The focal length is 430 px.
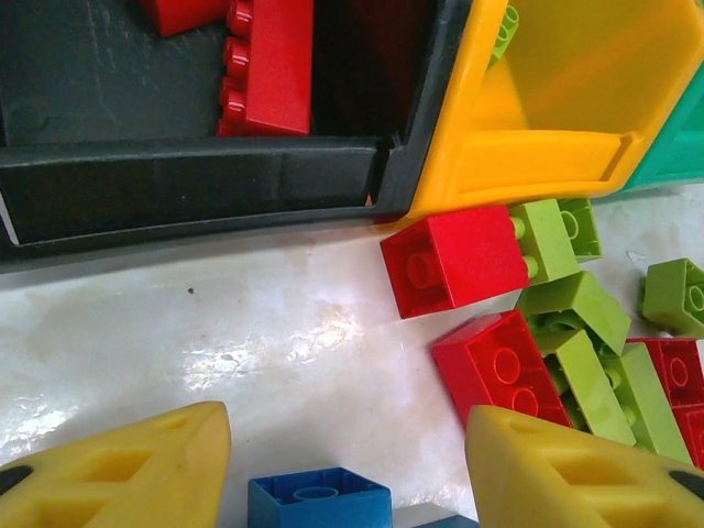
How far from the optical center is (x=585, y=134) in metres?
0.170

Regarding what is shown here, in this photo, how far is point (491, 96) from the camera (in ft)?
0.708

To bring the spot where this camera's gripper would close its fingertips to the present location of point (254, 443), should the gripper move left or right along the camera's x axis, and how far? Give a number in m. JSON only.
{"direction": "left", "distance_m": 0.029}

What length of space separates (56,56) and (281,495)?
150 millimetres

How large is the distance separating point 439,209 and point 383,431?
80 mm

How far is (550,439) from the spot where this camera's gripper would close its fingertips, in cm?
4.0

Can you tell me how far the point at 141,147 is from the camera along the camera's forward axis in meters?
0.097

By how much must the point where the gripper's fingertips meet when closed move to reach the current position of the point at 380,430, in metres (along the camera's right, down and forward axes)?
(0.012, 0.024, 0.060)

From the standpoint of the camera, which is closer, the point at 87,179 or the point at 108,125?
the point at 87,179

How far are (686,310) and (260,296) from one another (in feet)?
0.732

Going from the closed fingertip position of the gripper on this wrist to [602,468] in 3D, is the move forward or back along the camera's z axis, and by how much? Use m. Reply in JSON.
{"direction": "back", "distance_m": 0.024}

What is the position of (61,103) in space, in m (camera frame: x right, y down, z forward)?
(-0.086, -0.050, 0.130)

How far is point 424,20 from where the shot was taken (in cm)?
10.8

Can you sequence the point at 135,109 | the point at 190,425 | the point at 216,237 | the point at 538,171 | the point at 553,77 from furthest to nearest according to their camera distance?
the point at 553,77 → the point at 538,171 → the point at 135,109 → the point at 216,237 → the point at 190,425

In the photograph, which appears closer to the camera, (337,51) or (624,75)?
(337,51)

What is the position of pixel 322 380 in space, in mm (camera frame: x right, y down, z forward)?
(-8, 39, 149)

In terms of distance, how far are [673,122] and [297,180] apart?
0.549 feet

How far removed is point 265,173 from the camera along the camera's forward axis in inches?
4.46

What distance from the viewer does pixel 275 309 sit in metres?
0.147

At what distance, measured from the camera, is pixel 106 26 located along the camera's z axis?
14.1cm

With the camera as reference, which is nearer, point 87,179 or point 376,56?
point 87,179

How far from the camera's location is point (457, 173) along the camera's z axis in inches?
5.46

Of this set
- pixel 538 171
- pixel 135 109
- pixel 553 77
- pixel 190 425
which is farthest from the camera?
pixel 553 77

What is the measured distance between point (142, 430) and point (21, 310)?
0.223 feet

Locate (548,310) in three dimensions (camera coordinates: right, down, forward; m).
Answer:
(0.083, 0.018, 0.175)

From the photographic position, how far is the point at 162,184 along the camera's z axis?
0.102 meters

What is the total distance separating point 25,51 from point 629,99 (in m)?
0.222
